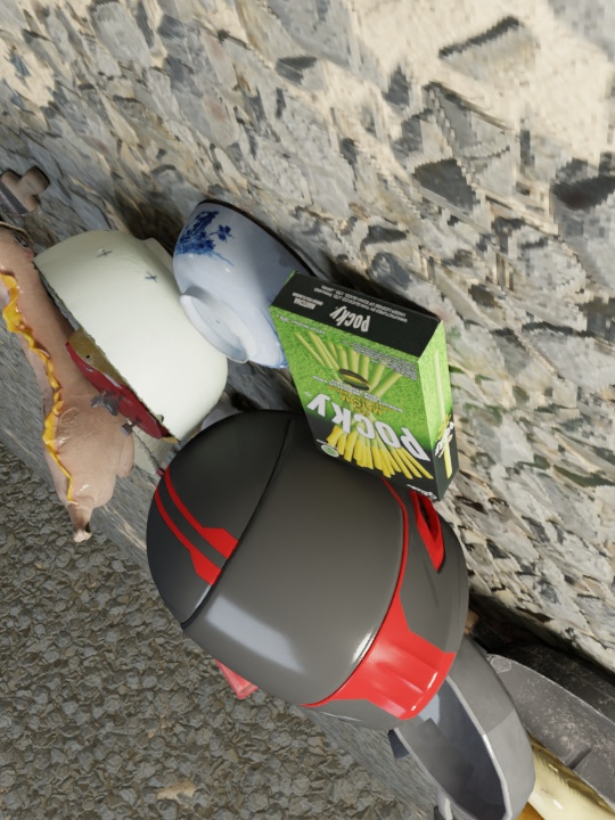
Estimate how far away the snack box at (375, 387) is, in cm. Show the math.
Opposite edges: (294, 274), (441, 498)
Physical size ≈ 14.2 cm
Apparent size = √((441 − 294)² + (498 − 274)²) = 268 px
Focal length ≈ 1050 px
Distance = focal length × physical size / apparent size = 1050 × 14.2 / 268 = 55.6 cm
